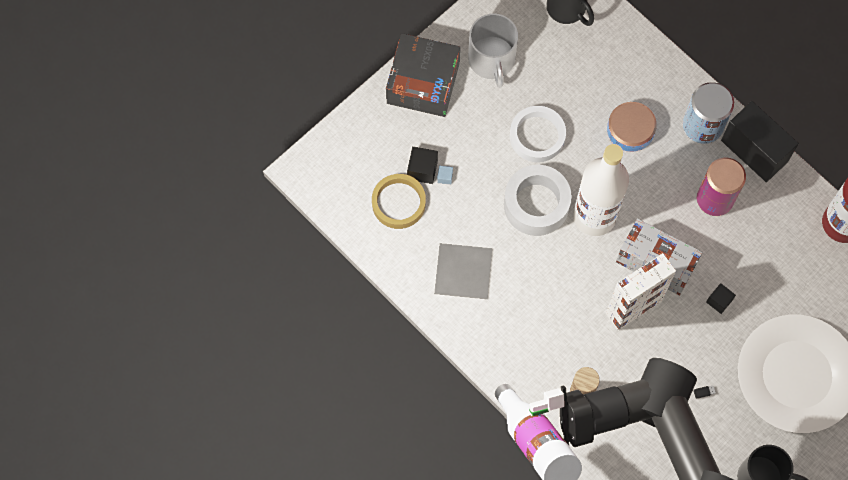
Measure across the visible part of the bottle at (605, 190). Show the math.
True span ~ 7.2 cm
Endpoints: (581, 182), (623, 196)
Span in pixels = sqrt((623 - 581)**2 + (196 - 182)**2) = 44 px
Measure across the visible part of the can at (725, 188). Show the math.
True span ~ 6.4 cm
Endpoints: (704, 178), (738, 195)
Span in pixels = sqrt((738 - 704)**2 + (195 - 178)**2) = 38 px
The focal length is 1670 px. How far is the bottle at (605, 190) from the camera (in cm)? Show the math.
Depth = focal length * true span / span in pixels = 1670 * 7.2 / 44 = 273.3 cm
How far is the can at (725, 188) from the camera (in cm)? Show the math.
Depth = focal length * true span / span in pixels = 1670 * 6.4 / 38 = 281.3 cm
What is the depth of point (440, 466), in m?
3.52
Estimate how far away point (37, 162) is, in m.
3.74
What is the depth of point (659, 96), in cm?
299.4
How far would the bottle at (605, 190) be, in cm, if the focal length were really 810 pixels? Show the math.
Depth = focal length * true span / span in pixels = 810 * 7.2 / 44 = 132.5 cm
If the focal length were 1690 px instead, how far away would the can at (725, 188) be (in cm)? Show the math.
Depth = focal length * true span / span in pixels = 1690 * 6.4 / 38 = 284.6 cm
